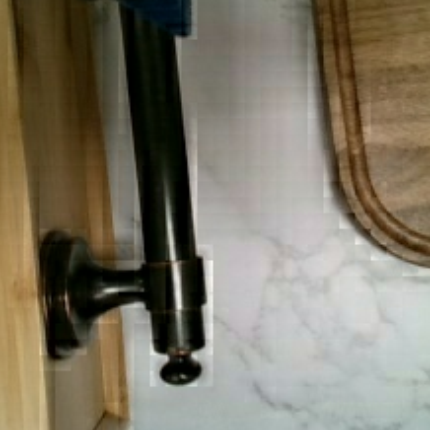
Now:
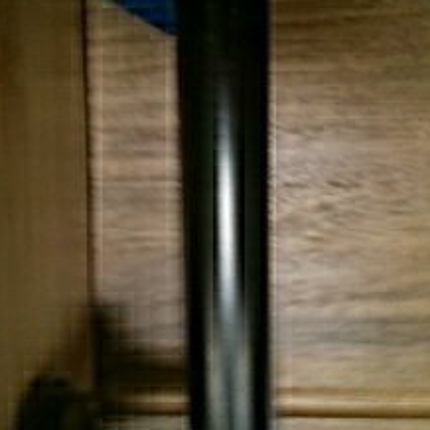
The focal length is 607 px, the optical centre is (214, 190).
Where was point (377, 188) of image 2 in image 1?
out of view
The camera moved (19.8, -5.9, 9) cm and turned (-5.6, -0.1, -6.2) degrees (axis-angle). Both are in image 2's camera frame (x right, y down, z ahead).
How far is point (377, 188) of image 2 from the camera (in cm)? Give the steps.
Same point in image 1: out of view, so can't triangulate
Depth ≈ 20.3 cm
